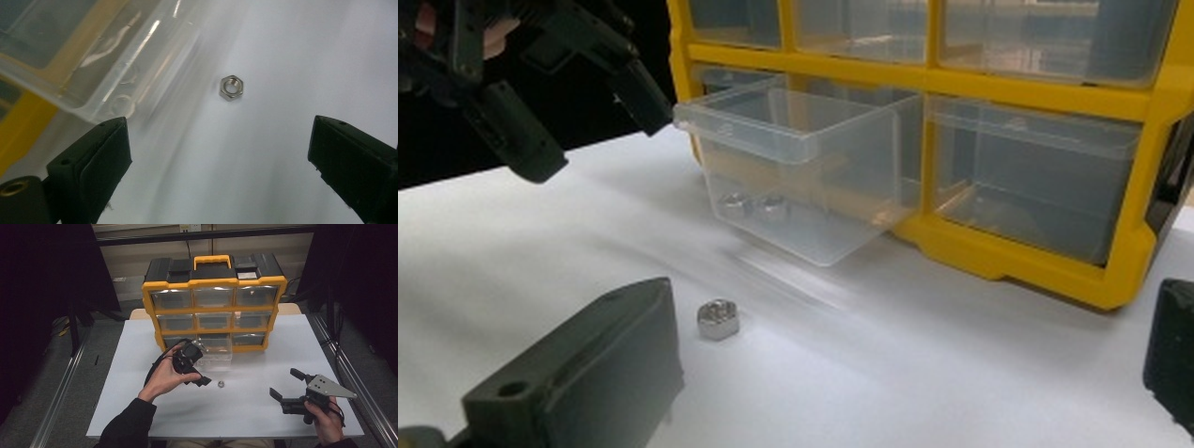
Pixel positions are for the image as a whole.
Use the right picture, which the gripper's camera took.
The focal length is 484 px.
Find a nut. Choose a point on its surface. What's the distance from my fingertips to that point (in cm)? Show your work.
Where the fingertips would meet: pixel (905, 289), depth ≈ 11.2 cm
Nut: pixel (718, 320), depth ≈ 25.5 cm
Ahead = object depth - fingertip depth = 25.5 - 11.2 = 14.3 cm
Right of the fingertips ≈ -8.8 cm
Down from the fingertips ≈ 2.5 cm
Straight-line distance = √(ahead² + right² + down²) = √(14.3² + (-8.8)² + 2.5²) = 17.0 cm
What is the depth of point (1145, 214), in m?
0.245
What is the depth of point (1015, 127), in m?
0.249
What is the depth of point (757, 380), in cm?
23.2
